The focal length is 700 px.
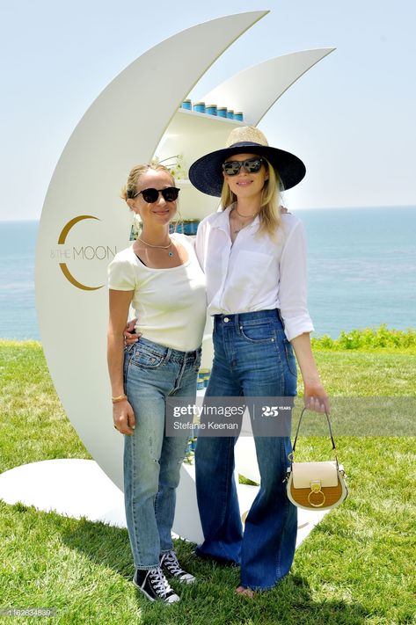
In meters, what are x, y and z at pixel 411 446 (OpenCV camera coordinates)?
(1.42, 0.94, 4.93)

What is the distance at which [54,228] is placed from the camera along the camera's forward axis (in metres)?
3.30

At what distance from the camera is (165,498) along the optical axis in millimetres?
2848

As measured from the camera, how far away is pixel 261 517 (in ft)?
9.04

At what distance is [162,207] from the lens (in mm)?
2516

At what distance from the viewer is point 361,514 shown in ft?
12.1

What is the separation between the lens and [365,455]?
4.67 meters

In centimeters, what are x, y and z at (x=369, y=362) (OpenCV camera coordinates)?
(182, 56, 792)

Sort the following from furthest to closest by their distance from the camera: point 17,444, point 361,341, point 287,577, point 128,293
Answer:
point 361,341, point 17,444, point 287,577, point 128,293

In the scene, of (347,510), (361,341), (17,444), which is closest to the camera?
(347,510)

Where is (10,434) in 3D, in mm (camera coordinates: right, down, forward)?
(-1455, 903, 5203)

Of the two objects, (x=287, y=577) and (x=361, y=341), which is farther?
(x=361, y=341)

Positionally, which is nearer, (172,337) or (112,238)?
(172,337)

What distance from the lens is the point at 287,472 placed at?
104 inches

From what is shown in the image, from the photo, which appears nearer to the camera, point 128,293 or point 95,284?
point 128,293

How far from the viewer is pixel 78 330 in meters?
3.34

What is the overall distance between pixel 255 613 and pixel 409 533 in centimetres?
114

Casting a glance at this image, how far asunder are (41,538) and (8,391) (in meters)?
3.45

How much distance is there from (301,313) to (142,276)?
574mm

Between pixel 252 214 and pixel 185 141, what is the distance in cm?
152

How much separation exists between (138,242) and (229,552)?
1.43 meters

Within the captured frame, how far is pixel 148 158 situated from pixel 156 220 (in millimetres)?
632

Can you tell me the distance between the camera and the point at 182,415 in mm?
2650
